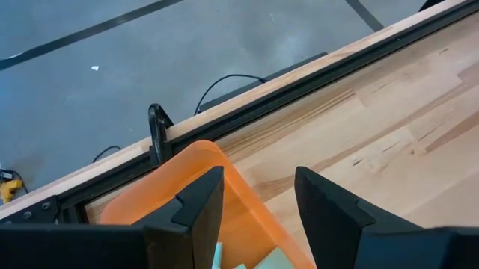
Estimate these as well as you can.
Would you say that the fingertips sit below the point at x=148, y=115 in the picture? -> Yes.
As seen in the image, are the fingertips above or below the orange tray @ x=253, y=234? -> Above.
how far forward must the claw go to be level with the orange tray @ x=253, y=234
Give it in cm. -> 12.2cm.
